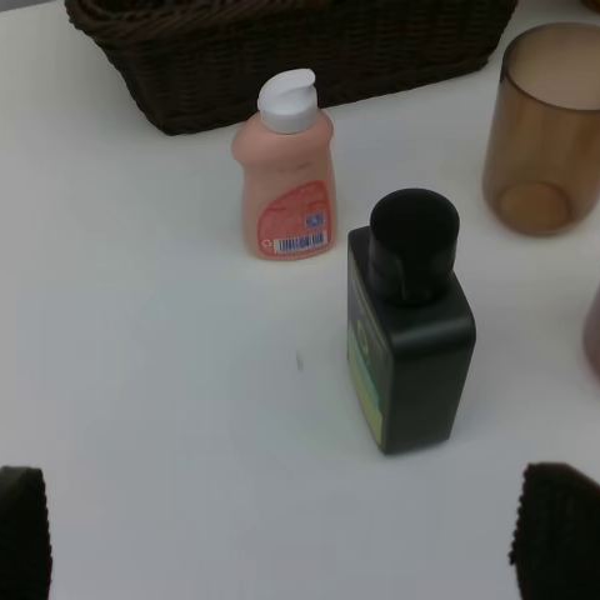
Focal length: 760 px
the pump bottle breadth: 5 cm
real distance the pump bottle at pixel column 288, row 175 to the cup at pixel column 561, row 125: 13 cm
